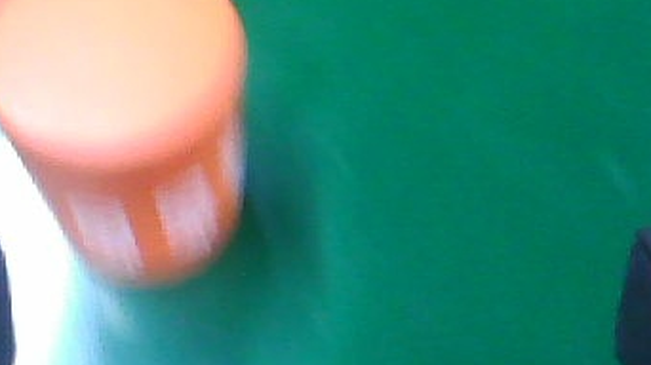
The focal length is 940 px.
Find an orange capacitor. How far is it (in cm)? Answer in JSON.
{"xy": [107, 44], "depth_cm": 17.1}
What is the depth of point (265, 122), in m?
0.250
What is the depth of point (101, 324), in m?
0.222
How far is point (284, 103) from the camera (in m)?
0.254
